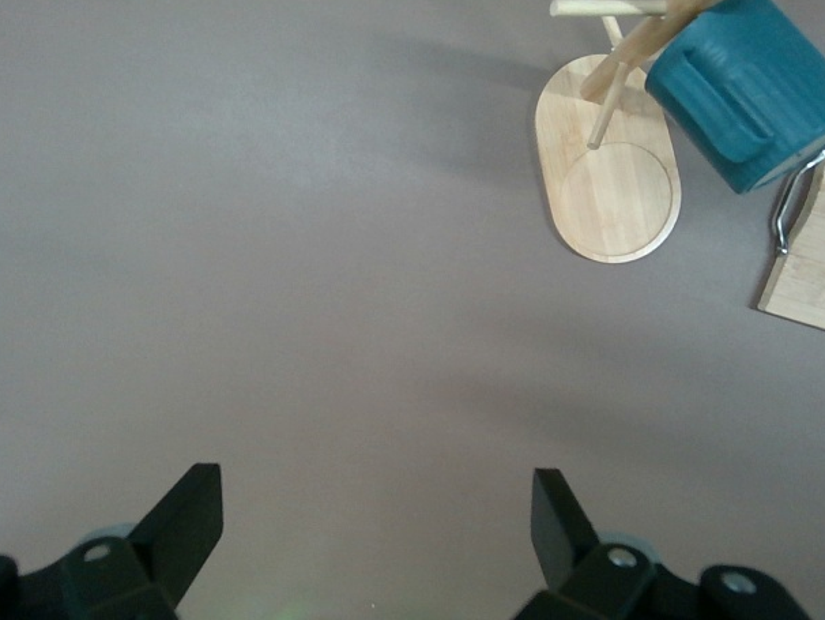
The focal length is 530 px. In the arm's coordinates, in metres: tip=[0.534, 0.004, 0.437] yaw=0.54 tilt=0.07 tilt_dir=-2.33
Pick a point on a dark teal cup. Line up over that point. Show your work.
Dark teal cup: pixel (743, 82)
Going straight down, the gripper lands at: (429, 311)
Error right in the image ≈ 0.188 m
Error up in the image ≈ 0.164 m
Image right, in the arm's axes = (cos(yaw), sin(yaw)) = (cos(0.54), sin(0.54)) = (0.858, 0.514)
Image up, in the arm's axes = (-sin(yaw), cos(yaw)) = (-0.514, 0.858)
Move = error right × image right + error up × image up = 0.188 × (0.858, 0.514) + 0.164 × (-0.514, 0.858) = (0.077, 0.237) m
New position = tip + move = (0.534, 0.004) + (0.077, 0.237) = (0.611, 0.241) m
Distance to move = √(0.077² + 0.237²) = 0.249 m
Lined up before moving (within 0.02 m)? 0.249 ≥ 0.02, so no
